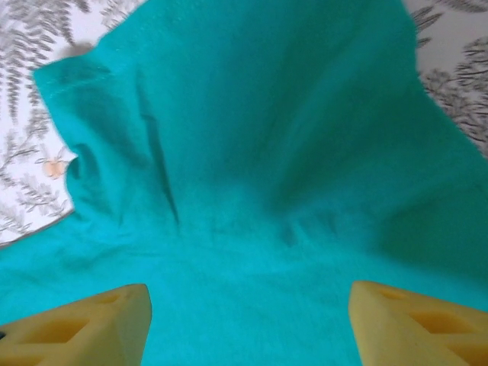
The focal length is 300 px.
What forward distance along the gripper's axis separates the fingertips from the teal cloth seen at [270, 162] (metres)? Estimated 0.044 m.
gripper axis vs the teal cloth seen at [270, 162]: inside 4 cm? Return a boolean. True
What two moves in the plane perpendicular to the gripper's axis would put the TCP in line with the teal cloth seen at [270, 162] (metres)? It's 0.009 m to the right and 0.028 m up.
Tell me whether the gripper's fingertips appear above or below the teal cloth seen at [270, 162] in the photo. The gripper's fingertips appear below the teal cloth seen at [270, 162] in the photo.
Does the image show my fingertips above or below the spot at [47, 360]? The fingertips appear above the spot at [47, 360] in the image.
